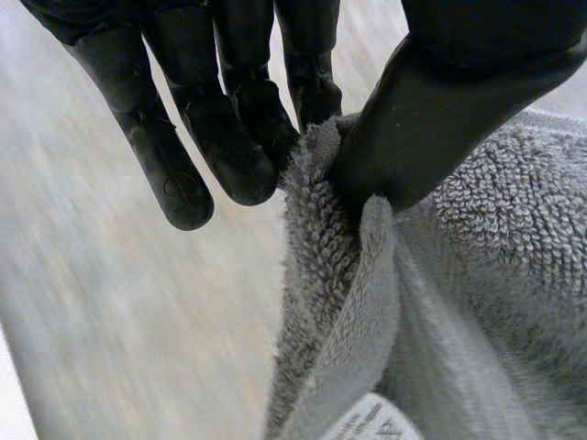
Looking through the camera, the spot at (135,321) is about 47.2 cm away.
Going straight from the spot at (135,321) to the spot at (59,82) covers 34.1 cm.
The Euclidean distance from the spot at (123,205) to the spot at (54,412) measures 27.1 cm.
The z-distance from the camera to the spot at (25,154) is 47.5 cm.
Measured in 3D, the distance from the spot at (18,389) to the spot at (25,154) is 29.5 cm.
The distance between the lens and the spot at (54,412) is 44.2 cm.
